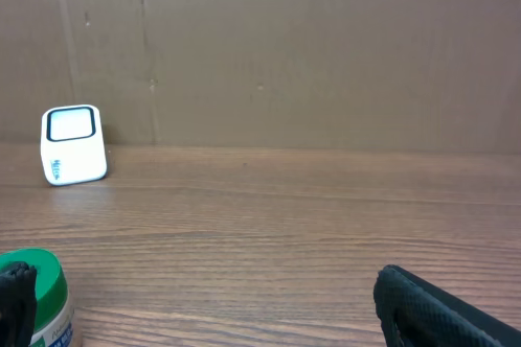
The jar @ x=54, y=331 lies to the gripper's left.
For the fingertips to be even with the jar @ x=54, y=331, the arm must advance 88 mm.
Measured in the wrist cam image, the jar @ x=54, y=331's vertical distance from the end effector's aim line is 133 mm down.
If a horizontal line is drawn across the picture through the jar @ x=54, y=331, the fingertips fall above it.
